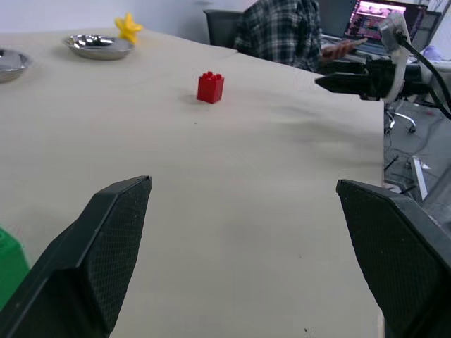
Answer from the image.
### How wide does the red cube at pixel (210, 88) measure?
around 3.9 cm

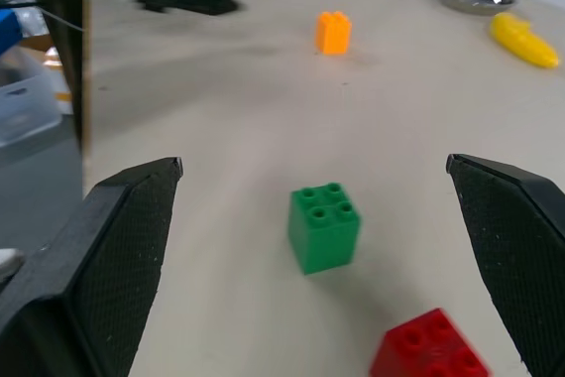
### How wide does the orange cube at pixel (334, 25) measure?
around 4.0 cm

